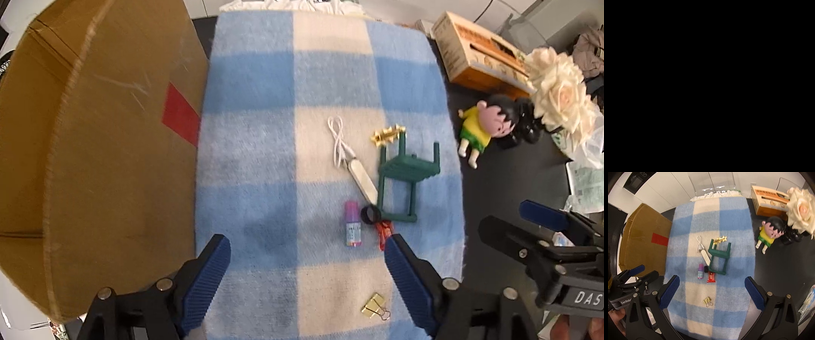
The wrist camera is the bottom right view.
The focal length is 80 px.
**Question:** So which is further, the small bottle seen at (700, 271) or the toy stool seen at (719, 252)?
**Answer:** The small bottle.

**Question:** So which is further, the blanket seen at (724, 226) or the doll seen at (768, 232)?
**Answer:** The blanket.

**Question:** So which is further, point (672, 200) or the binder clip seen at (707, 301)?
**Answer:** Point (672, 200).

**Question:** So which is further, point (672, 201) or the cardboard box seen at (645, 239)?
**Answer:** Point (672, 201).

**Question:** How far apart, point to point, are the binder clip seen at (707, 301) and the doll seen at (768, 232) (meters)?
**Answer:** 0.318 meters.

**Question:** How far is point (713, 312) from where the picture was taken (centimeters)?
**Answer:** 25.6 centimeters.

